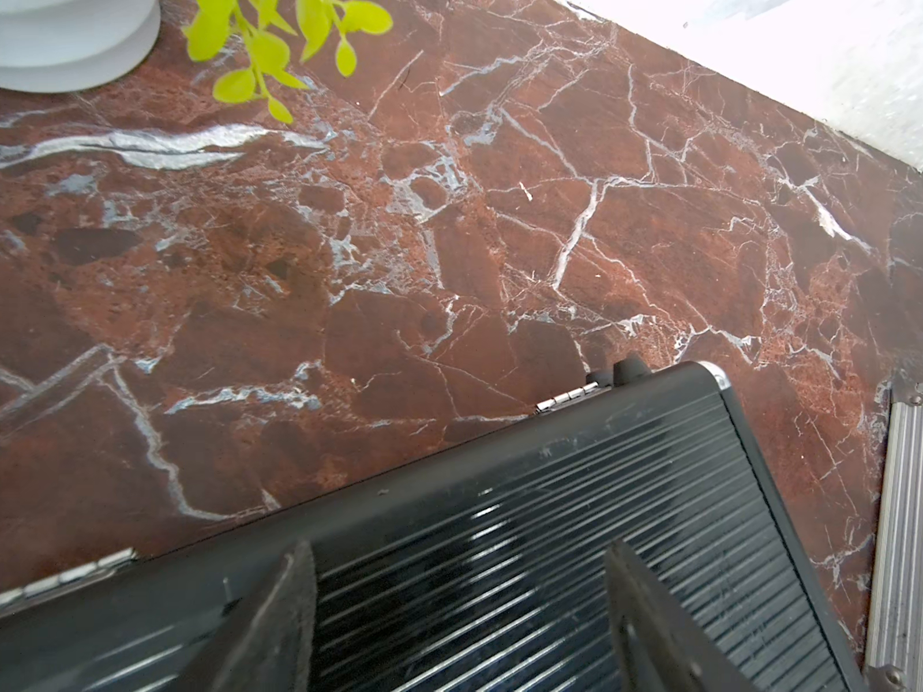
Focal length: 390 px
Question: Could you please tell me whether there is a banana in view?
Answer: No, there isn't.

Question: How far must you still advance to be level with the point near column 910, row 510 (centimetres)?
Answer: 11.7

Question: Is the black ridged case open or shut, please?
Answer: The black ridged case appears to be shut.

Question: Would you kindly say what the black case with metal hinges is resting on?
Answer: It is resting on a reddish-brown marble-patterned surface with white veins.

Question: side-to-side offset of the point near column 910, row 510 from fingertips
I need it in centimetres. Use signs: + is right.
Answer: +28.1

